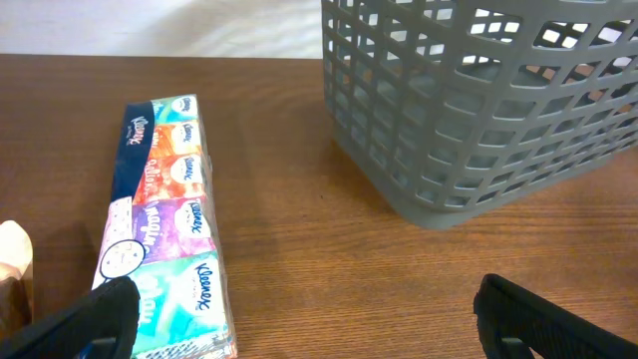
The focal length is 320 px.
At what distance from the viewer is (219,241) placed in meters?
0.28

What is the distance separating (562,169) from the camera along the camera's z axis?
1.053 ft

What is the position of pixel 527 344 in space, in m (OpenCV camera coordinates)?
(0.044, 0.034, 0.067)

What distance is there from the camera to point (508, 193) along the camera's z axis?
302 mm

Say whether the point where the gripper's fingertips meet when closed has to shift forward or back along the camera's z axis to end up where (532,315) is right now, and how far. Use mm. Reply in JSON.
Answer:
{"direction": "back", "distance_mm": 28}

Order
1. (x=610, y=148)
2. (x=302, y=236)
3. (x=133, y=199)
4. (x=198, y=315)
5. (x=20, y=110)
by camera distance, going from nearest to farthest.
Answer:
(x=198, y=315) → (x=133, y=199) → (x=302, y=236) → (x=610, y=148) → (x=20, y=110)

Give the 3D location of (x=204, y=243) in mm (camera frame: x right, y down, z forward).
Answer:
(-75, 41, 210)

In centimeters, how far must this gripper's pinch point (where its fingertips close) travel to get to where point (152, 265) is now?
14.3

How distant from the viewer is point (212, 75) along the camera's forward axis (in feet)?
1.69

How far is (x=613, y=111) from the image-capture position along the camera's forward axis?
0.25m

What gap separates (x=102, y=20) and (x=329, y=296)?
0.56m

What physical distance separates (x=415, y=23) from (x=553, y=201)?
27.5 centimetres

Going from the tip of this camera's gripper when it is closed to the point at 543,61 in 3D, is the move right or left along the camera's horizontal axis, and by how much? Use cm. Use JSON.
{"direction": "right", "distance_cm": 11.9}

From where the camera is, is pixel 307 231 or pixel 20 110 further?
pixel 20 110

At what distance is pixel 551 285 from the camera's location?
0.894ft

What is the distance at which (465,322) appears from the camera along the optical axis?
0.24 m

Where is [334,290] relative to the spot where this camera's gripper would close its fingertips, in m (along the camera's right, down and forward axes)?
(0.012, 0.054, 0.160)

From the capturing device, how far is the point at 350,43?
0.27 m

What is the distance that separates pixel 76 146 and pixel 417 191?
371 mm

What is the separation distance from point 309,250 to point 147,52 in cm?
48.3

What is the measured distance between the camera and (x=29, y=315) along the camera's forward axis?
8.45 inches

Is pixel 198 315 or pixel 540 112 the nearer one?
pixel 198 315

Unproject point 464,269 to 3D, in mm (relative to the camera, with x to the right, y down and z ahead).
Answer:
(125, 78, 279)

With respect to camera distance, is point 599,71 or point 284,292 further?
point 284,292

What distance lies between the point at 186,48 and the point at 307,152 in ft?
1.10

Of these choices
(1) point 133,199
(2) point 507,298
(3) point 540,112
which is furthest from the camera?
(1) point 133,199

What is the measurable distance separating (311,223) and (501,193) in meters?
0.17
